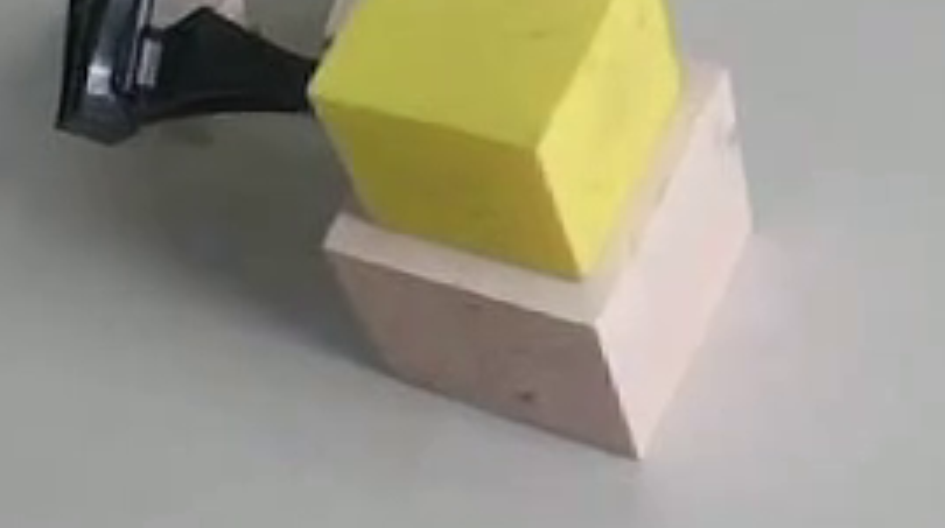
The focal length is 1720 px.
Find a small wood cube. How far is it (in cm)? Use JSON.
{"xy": [579, 358], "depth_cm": 43.7}
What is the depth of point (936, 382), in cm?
46.5
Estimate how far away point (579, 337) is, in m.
0.427
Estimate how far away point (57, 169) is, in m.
0.605
